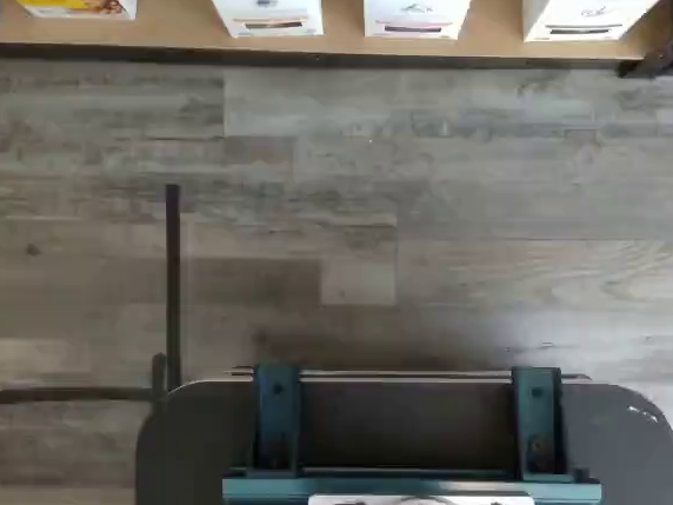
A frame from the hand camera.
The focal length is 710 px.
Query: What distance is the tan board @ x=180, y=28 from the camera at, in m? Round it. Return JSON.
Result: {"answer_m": 0.94}
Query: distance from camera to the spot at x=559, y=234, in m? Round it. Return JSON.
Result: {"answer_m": 0.98}
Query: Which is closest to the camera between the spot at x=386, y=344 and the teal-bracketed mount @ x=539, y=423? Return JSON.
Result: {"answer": "teal-bracketed mount @ x=539, y=423"}
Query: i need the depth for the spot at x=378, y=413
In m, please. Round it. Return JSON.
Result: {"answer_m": 0.66}
